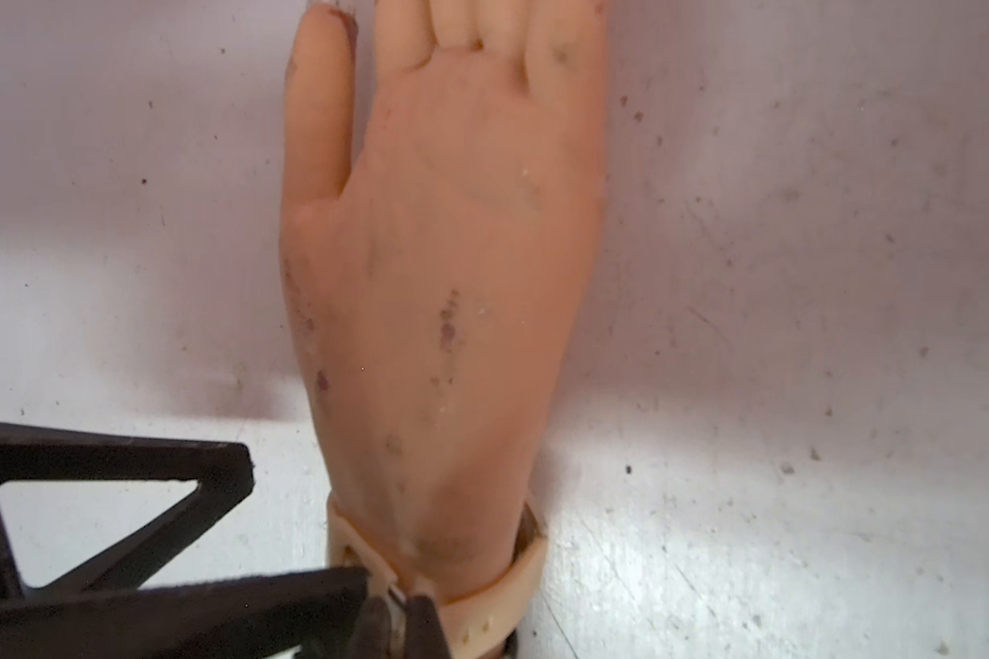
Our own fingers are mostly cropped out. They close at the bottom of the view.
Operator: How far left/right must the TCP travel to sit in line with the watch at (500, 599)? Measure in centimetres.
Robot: Right by 1.8 centimetres.
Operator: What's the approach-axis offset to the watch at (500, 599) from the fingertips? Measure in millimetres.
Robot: 21 millimetres.
